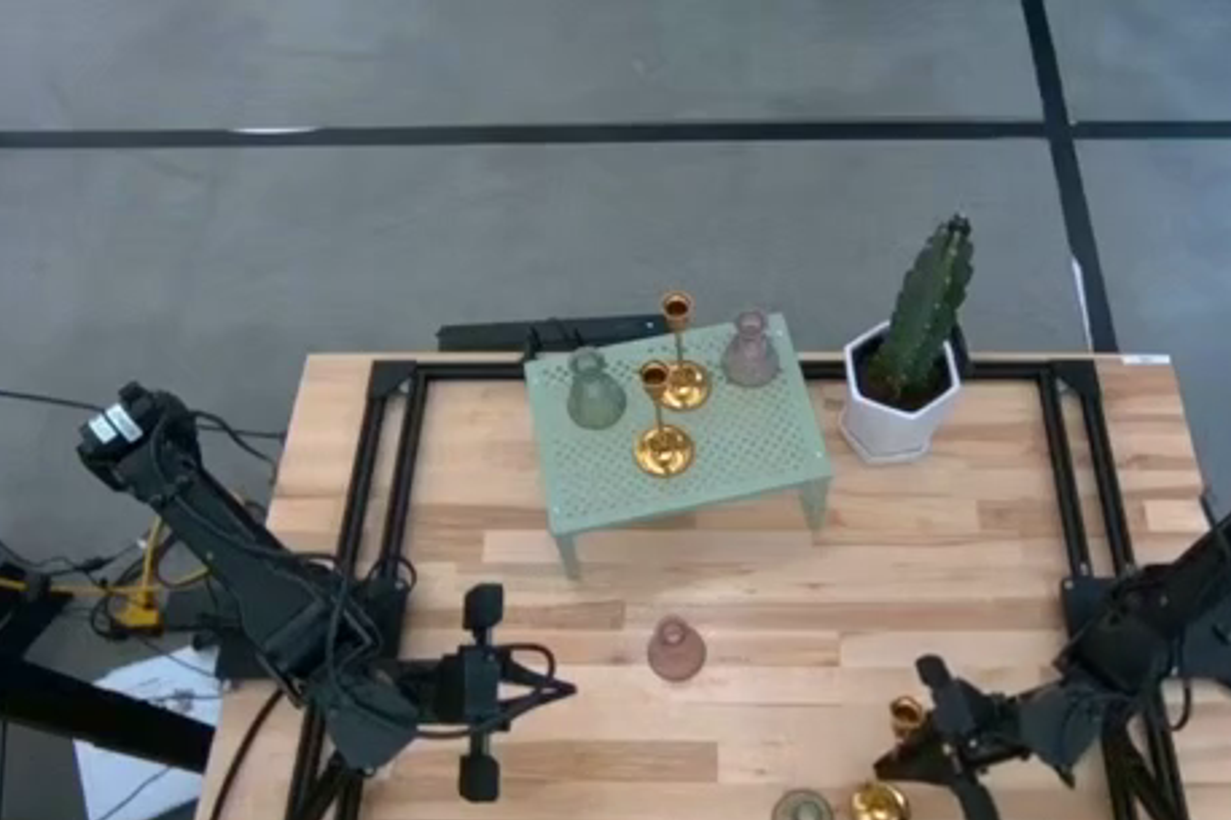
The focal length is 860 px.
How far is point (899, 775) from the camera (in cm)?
85.0
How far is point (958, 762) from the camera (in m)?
0.821
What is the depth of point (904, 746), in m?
0.853
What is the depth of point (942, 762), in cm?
80.8
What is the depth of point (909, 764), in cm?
83.8
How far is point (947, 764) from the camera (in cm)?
81.8
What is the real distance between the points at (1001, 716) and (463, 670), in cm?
49.5
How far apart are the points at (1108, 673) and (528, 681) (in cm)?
52.7
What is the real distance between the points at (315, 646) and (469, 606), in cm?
12.3
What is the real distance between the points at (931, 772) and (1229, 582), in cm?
32.4
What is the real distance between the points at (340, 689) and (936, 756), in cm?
53.1
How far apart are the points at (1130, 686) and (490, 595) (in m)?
0.580
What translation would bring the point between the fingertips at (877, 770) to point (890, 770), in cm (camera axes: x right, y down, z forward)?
1.1, -0.5, -1.4
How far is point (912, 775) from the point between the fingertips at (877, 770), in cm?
3.5
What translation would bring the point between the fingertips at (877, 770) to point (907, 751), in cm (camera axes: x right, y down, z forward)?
2.7, -2.3, -1.2
